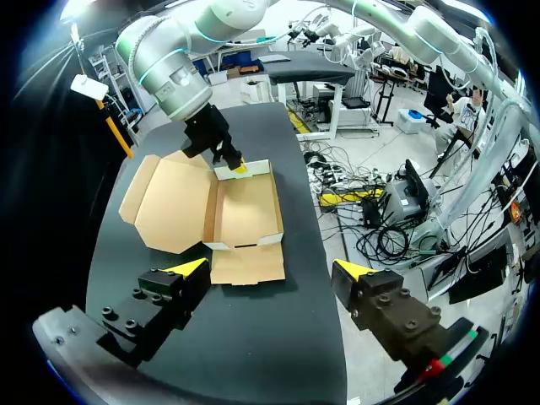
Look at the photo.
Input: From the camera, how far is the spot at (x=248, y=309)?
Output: It's roughly 26.8 cm from the lens.
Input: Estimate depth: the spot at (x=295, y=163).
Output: 46.0 cm from the camera.
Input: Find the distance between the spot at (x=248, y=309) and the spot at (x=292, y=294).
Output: ~8.2 cm
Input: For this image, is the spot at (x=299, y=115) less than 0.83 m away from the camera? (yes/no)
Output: No.
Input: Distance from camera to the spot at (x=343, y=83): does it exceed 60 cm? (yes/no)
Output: Yes.
